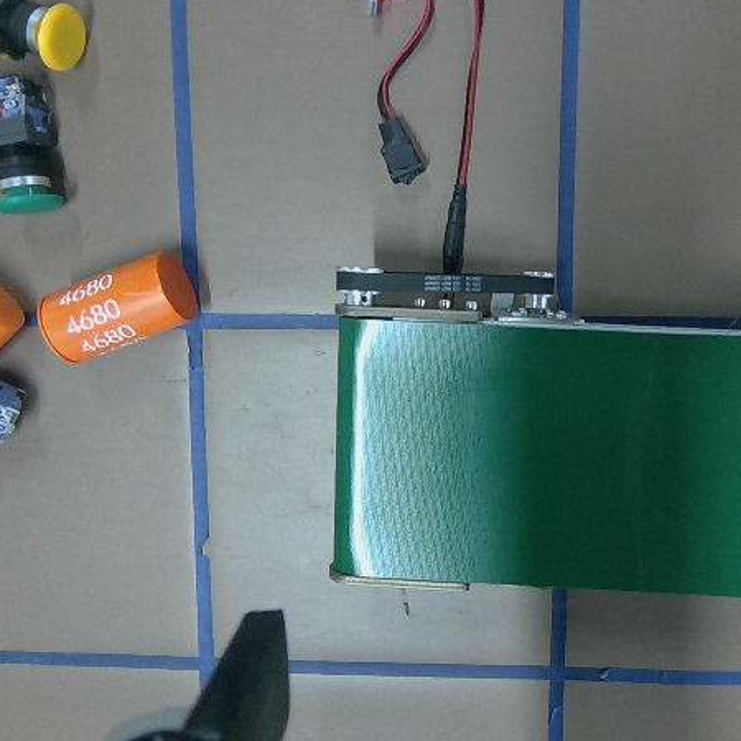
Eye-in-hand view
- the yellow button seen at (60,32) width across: 1.2in
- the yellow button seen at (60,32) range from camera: 17.8in
